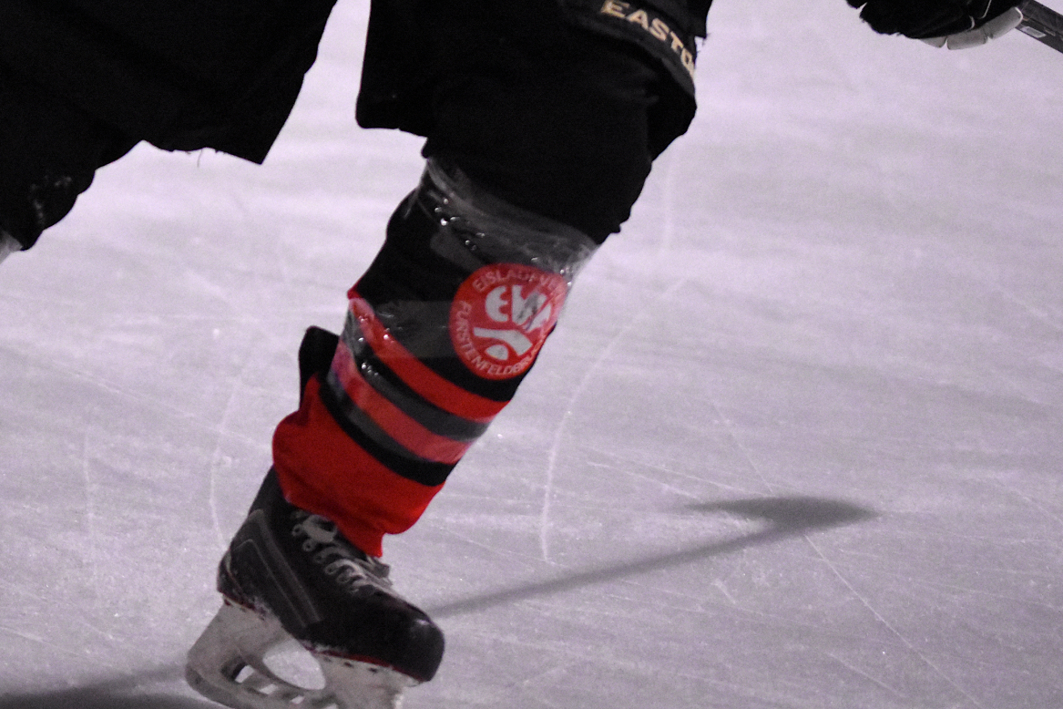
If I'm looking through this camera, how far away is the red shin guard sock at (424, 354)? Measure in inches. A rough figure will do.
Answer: 82in
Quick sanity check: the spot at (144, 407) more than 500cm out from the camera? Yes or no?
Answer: no
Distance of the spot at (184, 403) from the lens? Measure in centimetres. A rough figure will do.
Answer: 271cm
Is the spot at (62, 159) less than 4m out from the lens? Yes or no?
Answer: yes
